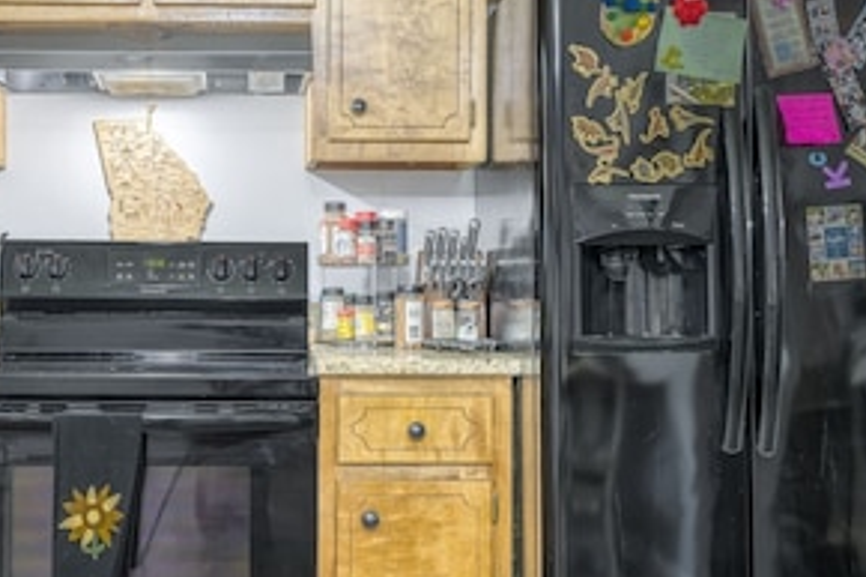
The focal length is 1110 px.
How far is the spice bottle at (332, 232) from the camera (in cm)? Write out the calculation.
Edges: (335, 199), (335, 265)
Physical span: about 17.5 cm
Apparent span = 265 - 199 = 66 px
Distance = focal length * physical span / apparent span = 1110 * 17.5 / 66 = 294.3 cm
